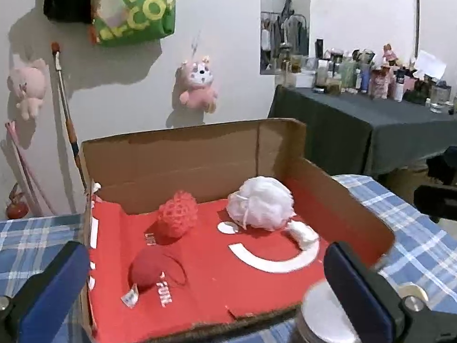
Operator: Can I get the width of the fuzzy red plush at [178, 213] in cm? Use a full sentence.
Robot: Measured across, the fuzzy red plush at [178, 213] comes to 7.0 cm.
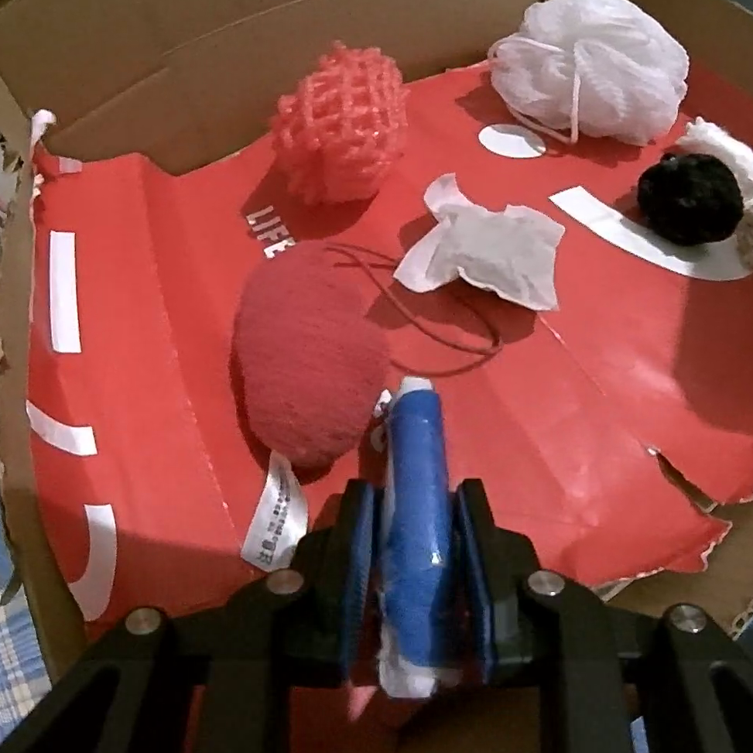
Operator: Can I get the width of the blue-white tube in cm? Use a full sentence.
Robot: Measured across, the blue-white tube comes to 1.6 cm.
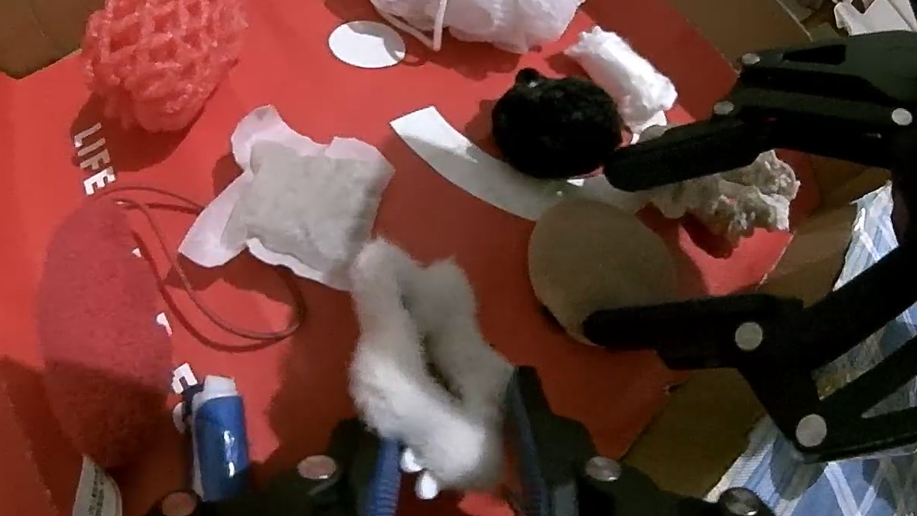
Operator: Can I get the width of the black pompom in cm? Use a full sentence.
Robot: Measured across, the black pompom comes to 4.5 cm.
